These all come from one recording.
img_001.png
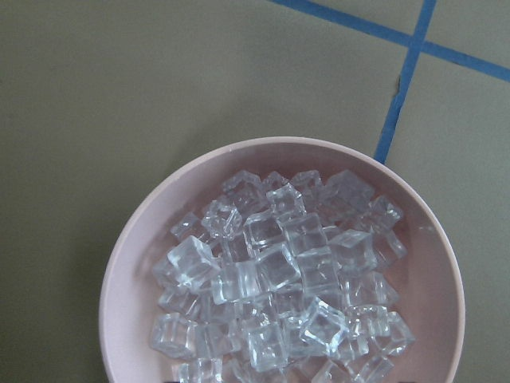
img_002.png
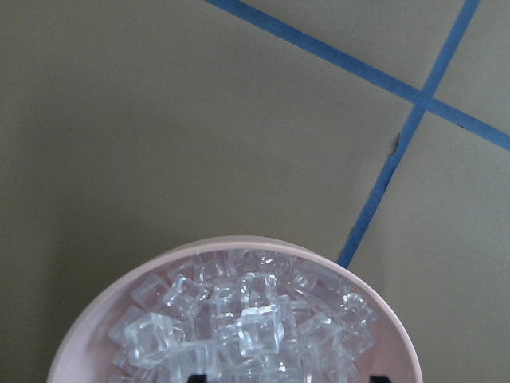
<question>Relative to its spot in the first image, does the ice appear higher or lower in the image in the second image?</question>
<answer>Lower.</answer>
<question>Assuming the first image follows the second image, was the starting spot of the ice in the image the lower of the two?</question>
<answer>Yes.</answer>
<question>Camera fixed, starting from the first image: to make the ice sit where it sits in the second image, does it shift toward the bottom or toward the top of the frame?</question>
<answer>Toward the bottom.</answer>
